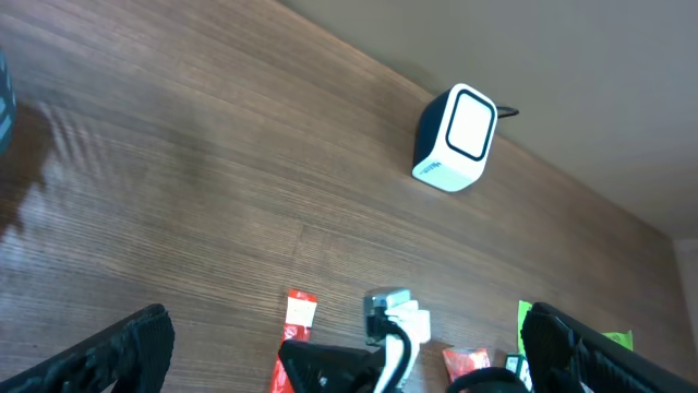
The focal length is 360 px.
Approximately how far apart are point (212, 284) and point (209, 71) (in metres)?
0.231

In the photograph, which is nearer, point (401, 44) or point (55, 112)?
point (55, 112)

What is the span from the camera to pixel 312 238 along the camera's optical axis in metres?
0.395

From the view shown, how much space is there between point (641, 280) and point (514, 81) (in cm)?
55.5

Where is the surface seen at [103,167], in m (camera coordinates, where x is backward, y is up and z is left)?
(-0.315, 0.027, 0.221)

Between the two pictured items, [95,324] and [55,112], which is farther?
[55,112]

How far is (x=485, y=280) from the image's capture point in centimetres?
51.2

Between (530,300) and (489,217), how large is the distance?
143mm

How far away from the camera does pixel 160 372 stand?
0.295 feet

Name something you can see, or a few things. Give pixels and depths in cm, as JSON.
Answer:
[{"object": "red packet", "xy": [297, 318], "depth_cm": 36.0}, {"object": "scanner", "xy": [455, 139], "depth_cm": 45.9}]

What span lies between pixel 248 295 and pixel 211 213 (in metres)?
0.088

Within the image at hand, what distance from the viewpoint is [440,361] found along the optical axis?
43.1 centimetres

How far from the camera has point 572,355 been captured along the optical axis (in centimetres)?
7.5

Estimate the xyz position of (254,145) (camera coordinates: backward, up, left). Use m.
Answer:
(-0.393, 0.058, 0.105)

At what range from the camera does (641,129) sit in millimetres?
567

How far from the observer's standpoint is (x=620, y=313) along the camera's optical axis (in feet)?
2.176

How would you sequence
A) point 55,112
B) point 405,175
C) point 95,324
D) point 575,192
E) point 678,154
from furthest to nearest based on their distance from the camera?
1. point 575,192
2. point 678,154
3. point 405,175
4. point 55,112
5. point 95,324

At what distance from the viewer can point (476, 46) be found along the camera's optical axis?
48.5 centimetres
